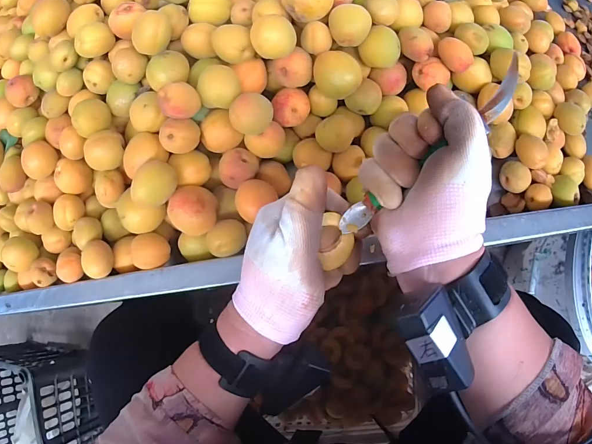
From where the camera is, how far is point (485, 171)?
8.35 inches

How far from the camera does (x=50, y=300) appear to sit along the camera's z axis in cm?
33.7

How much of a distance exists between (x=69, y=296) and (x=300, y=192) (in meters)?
0.291

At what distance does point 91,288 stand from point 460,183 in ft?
1.166

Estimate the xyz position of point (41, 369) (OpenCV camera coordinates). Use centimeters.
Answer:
(-51.1, 28.2, 54.5)

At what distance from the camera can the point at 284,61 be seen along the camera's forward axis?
321 millimetres

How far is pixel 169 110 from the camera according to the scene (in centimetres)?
28.8

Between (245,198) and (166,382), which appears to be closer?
(166,382)

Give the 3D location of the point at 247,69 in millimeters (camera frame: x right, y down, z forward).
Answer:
(-45, -149, 325)

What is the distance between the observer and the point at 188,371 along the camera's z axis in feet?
0.795

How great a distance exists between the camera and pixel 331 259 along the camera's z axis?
0.248 metres

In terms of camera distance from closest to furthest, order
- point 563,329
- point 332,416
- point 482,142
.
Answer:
point 482,142 → point 563,329 → point 332,416

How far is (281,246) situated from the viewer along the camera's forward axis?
0.743 ft

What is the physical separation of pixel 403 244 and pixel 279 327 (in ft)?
0.321

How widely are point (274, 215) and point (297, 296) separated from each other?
0.056m

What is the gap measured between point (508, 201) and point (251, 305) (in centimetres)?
30.4

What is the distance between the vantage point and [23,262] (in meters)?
0.336

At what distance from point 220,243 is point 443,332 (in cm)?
20.8

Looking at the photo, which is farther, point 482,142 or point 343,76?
point 343,76

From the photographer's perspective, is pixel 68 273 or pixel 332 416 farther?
pixel 332 416

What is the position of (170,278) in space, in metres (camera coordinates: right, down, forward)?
(-0.121, 0.053, 0.329)

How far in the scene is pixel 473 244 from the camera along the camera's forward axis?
20.5 centimetres

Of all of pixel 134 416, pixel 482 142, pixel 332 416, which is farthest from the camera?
pixel 332 416
